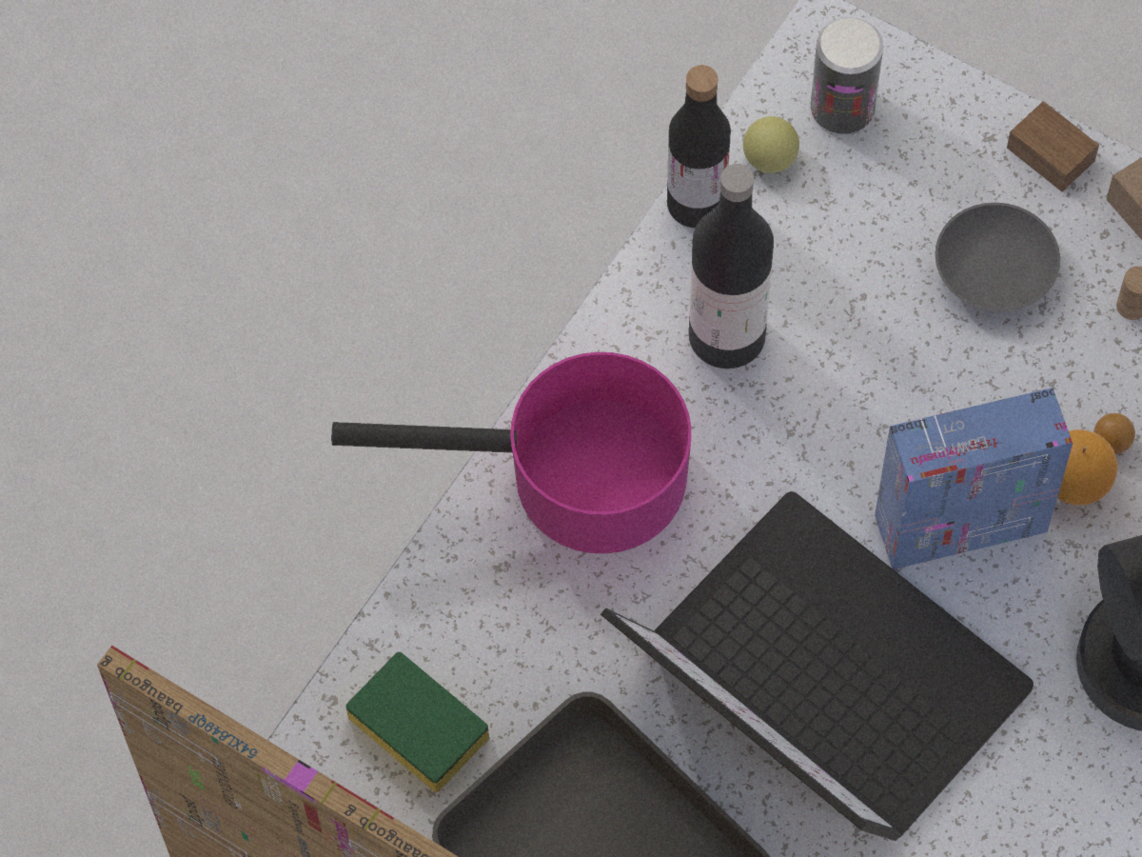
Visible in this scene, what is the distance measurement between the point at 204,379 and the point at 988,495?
1509 mm

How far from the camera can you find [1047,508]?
10.001 feet

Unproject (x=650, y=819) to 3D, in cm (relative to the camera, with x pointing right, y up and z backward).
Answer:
(7.3, -35.7, -297.6)

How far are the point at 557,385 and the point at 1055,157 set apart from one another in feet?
1.847

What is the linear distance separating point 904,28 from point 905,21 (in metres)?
0.011

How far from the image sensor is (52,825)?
3.953 metres

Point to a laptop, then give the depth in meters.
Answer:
[836, 667], 3.029 meters

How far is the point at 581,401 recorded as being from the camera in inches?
124.51

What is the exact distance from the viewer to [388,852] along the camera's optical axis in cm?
250.7

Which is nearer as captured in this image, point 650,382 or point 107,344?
point 650,382

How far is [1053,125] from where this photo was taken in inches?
128.46

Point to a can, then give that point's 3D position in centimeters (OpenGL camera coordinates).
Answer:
[846,75], at (27.1, 34.6, -319.6)

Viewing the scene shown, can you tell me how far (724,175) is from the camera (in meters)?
2.931

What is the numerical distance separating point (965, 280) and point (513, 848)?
0.735m

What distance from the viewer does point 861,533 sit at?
10.181ft

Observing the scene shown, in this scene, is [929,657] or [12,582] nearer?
[929,657]

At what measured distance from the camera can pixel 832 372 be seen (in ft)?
10.432

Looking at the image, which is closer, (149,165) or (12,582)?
(12,582)

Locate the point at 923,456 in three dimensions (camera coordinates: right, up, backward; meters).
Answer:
(0.317, -0.025, -2.922)
